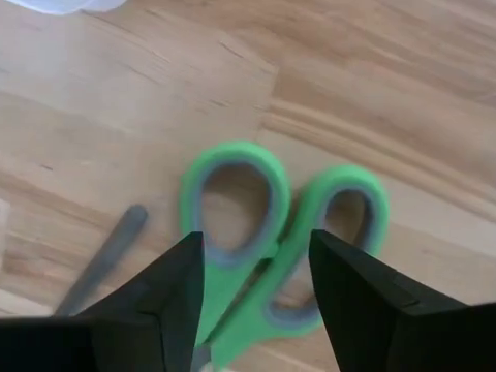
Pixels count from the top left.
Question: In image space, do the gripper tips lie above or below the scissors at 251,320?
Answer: Above.

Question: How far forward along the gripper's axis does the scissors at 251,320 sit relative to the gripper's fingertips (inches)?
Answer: 0.5

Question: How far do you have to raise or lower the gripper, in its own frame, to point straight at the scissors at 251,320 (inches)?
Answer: down by 1.7

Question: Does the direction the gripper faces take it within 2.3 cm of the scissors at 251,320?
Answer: No.

